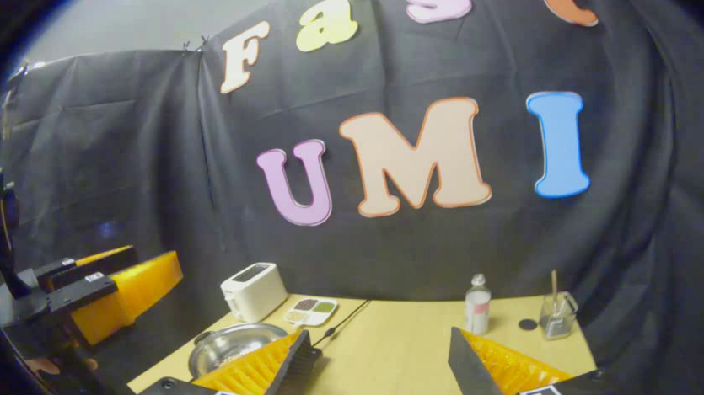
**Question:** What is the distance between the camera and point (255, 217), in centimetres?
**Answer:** 97.3 centimetres

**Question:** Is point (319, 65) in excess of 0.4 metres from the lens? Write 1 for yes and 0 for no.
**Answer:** 1

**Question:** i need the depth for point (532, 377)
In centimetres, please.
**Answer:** 6.8 centimetres

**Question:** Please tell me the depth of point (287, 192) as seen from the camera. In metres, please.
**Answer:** 0.887 metres

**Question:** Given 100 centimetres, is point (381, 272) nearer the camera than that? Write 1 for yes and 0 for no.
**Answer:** 1

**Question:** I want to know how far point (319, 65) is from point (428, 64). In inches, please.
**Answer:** 12.7 inches

